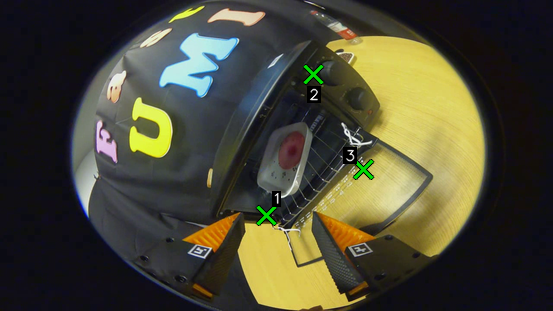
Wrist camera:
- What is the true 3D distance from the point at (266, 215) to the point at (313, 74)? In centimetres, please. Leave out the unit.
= 28.4
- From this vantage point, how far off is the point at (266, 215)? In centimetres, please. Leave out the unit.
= 25.9
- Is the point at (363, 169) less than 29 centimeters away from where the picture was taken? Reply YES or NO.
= YES
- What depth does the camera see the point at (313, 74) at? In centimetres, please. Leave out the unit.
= 12.7
